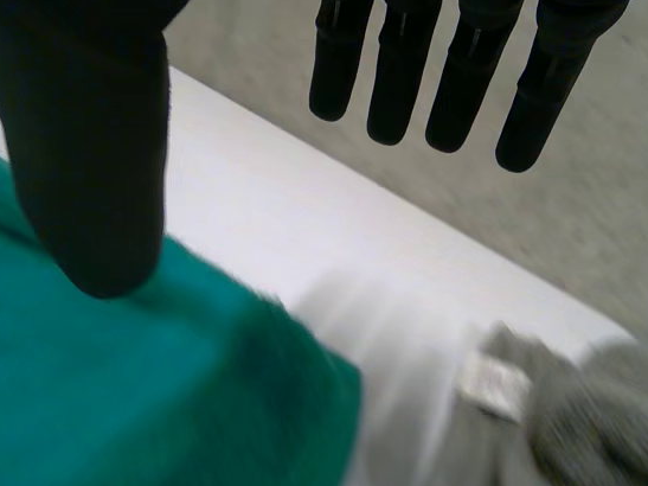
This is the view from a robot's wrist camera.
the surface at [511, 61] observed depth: 47.5 cm
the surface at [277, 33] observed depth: 56.6 cm
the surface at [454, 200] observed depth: 54.9 cm
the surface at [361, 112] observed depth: 55.4 cm
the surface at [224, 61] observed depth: 60.5 cm
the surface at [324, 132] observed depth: 58.1 cm
